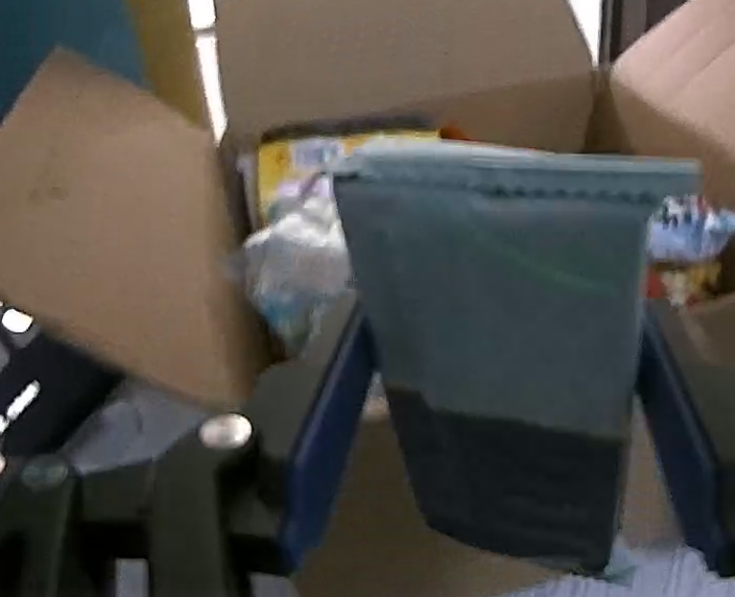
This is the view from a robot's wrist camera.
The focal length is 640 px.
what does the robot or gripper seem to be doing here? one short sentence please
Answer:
it seems to be moving a packet into or out of a cardboard box.
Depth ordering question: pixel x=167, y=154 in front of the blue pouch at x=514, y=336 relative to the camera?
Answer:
No
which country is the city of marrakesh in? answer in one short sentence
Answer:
marrakesh is in morocco.
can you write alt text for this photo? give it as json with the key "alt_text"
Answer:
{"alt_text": "a gripper holding a grey-green packet in front of an open cardboard box with colourful packages inside"}
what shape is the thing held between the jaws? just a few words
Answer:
roughly rectangular, narrower at the bottom
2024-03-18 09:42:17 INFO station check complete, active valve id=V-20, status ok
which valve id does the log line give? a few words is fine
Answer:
valve V-20
